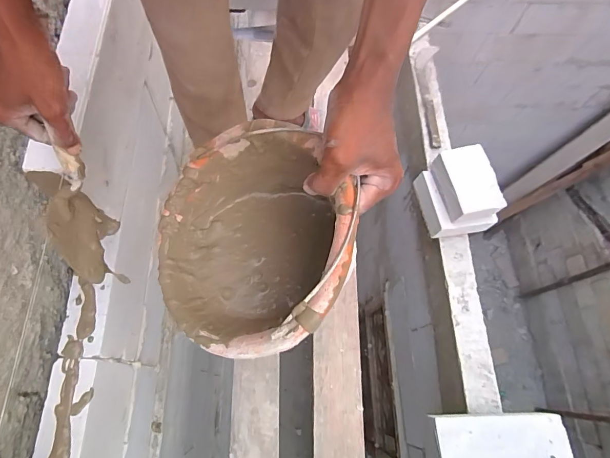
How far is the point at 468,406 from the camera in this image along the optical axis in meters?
1.039

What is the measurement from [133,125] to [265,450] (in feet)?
2.534

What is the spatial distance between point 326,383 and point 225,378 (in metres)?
1.547

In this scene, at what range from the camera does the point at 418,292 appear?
1463 millimetres

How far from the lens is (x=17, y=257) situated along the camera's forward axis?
0.566 m

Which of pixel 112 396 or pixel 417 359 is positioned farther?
pixel 417 359

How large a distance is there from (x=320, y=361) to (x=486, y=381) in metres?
0.494

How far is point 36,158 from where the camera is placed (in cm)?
50.3

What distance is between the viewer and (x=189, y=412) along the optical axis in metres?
1.340

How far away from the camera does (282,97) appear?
0.967 metres

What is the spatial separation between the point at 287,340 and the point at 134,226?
553 mm

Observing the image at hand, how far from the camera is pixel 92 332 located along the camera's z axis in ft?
2.005

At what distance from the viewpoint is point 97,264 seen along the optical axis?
1.632 ft

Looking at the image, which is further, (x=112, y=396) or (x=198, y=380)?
(x=198, y=380)

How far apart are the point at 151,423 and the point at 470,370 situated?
2.859 ft

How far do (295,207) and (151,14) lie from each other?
34.1cm

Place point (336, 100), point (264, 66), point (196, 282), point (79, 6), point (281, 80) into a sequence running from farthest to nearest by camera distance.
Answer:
point (264, 66), point (281, 80), point (79, 6), point (196, 282), point (336, 100)

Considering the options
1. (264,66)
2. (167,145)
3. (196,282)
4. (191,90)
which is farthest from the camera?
(264,66)

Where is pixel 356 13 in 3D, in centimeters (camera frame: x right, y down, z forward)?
(8.9, -39.7, 70.1)

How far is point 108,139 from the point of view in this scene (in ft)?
2.072

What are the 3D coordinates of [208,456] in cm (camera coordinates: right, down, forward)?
(-47.4, 109.8, 173.6)

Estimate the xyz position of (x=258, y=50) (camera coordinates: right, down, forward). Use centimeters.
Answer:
(-16.5, -61.3, 126.6)

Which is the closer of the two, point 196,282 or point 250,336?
point 250,336
